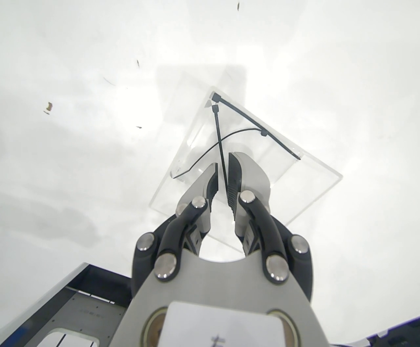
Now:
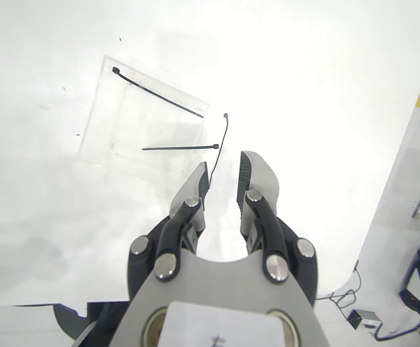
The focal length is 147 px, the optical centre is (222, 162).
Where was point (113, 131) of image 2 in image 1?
[179, 135]
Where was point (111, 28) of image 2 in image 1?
out of view
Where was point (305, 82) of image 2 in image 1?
out of view
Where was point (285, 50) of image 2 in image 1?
out of view
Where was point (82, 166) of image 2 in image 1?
[135, 160]
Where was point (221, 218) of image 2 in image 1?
hidden
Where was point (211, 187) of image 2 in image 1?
hidden
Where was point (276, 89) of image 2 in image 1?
out of view
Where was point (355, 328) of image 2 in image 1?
hidden
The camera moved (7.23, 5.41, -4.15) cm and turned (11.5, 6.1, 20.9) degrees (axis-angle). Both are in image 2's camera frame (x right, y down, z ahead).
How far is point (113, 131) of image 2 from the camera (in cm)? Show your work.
Same point in image 1: (179, 135)
Lens distortion: small
Corrected for the turn = (179, 135) rotated by (-11.5, -6.1, -20.9) degrees = (160, 184)
Disparity in y = 184 - 131 = 53 px
Pixels from centre = 184 - 162 = 22 px
Depth = (focal length · move down - pixels from centre · move ahead) / disparity = (147 · 5.41 - 22 · (-4.15)) / 53 = (795.27 - (-91.3)) / 53 = 886.57 / 53 = 16.7 cm
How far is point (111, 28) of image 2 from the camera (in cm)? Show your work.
Same point in image 1: out of view, so can't triangulate
Estimated depth ≈ 14.7 cm
